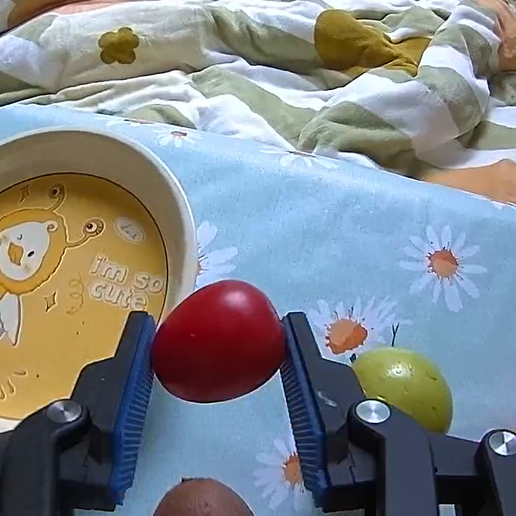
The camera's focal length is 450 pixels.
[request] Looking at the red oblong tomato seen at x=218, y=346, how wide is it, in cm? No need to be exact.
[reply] 3
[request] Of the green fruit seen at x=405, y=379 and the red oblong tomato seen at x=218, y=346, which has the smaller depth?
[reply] red oblong tomato
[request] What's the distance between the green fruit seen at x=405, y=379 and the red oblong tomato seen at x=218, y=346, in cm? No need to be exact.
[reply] 10
